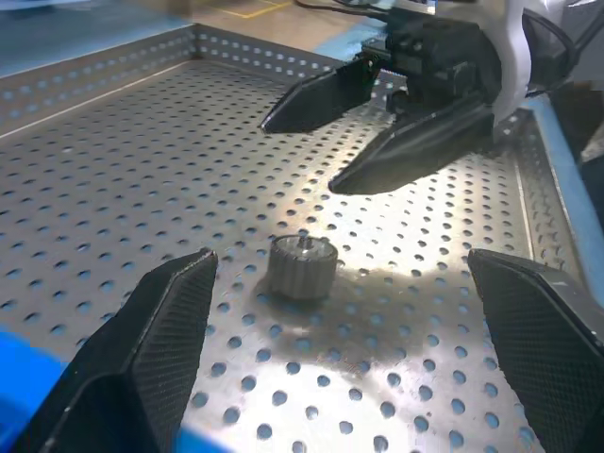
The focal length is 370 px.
Question: How far is pixel (292, 159) away from pixel (292, 90)? Answer in centimeters. Use a full sentence.
Answer: The straight-line distance between pixel (292, 159) and pixel (292, 90) is 10.3 centimetres.

Question: How far is pixel (334, 79) away from pixel (138, 66)? Answer in centimeters. Use a full sentence.
Answer: The straight-line distance between pixel (334, 79) and pixel (138, 66) is 26.6 centimetres.

Question: How far is pixel (428, 32) away from pixel (279, 277)? Answer in centimeters. Use a full sentence.
Answer: The straight-line distance between pixel (428, 32) and pixel (279, 277) is 14.3 centimetres.

Question: Please report the distance between the lens and pixel (138, 66). Answer in centimeters. Use a full sentence.
Answer: The camera sees pixel (138, 66) at a depth of 37.6 centimetres.

Question: Say which is nearer to the lens: pixel (518, 276) or pixel (292, 90). Use a full sentence.
Answer: Looking at pixel (518, 276) and pixel (292, 90), the camera sits closer to pixel (518, 276).

Question: I'm checking: pixel (279, 277) further than 9 centimetres from the camera? Write 1 for yes and 0 for no.
Answer: 1

Question: How far away does pixel (292, 159) sit from the point where this was shot? Answer in centimeters. Use a full sentence.
Answer: The camera's distance to pixel (292, 159) comes out to 30.9 centimetres.

